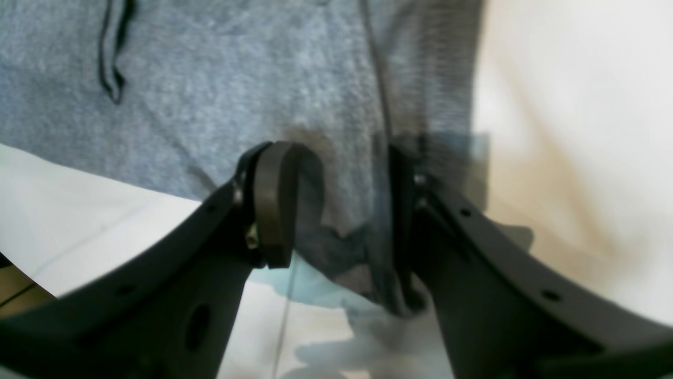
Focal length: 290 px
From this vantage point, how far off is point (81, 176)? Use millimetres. 195 millimetres.
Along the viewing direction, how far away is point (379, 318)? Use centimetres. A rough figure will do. 15 centimetres.
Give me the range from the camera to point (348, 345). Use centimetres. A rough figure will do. 16 centimetres.
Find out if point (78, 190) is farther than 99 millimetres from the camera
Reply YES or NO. YES.
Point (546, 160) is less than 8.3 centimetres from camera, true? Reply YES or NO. NO.
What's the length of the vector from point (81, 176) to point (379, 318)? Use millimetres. 216 millimetres.
